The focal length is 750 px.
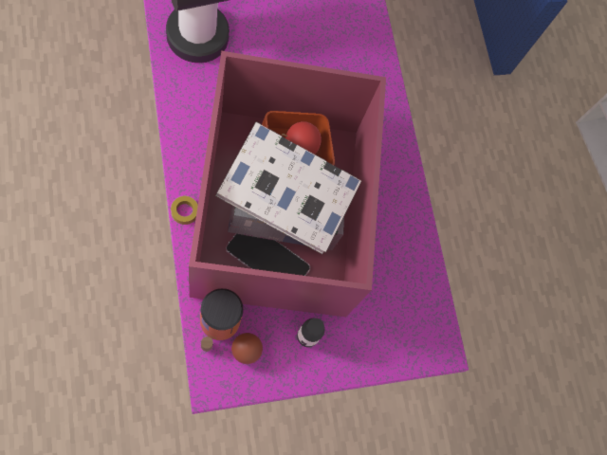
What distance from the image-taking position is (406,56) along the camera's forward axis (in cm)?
254.3

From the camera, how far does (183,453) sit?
2.045 m

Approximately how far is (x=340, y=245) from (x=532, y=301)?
1080 mm

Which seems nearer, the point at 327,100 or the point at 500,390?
the point at 327,100

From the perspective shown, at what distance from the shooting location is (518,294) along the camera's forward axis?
2.327 metres

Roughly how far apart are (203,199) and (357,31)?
0.623m

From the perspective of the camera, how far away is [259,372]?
4.531ft

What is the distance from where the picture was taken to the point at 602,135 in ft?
8.340

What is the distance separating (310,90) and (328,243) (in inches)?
12.12

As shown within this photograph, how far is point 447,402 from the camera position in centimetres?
219.0

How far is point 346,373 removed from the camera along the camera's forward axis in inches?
55.21

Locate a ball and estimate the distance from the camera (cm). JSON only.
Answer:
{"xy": [247, 348], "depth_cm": 133.5}

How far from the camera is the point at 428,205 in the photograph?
153.4cm

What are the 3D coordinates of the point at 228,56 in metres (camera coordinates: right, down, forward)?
(-0.134, -0.303, 1.329)

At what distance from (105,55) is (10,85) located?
0.304m

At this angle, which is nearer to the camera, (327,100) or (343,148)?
(327,100)

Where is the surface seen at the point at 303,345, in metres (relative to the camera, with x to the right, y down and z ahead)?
(-0.001, 0.221, 1.404)

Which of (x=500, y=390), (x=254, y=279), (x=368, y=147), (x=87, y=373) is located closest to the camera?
(x=254, y=279)
